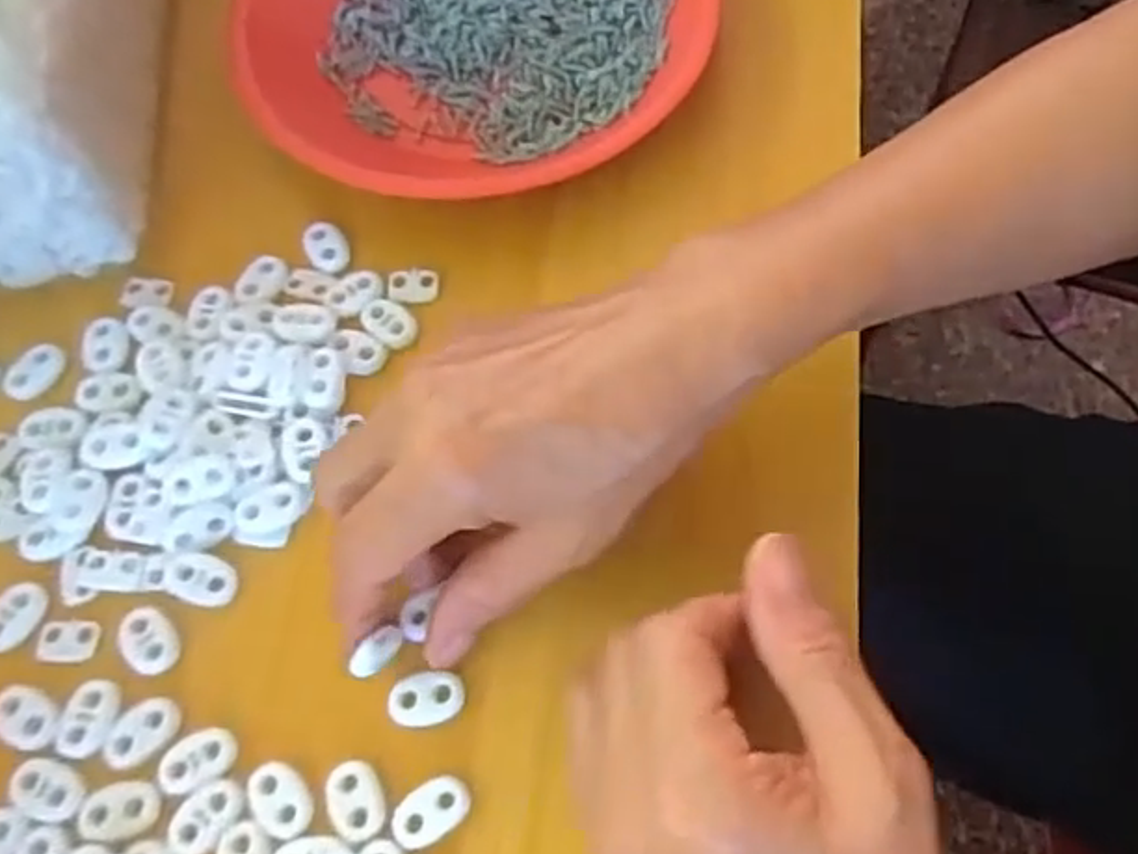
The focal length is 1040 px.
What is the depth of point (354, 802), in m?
0.301
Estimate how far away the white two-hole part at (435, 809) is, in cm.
30.1
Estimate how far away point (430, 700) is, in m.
0.315
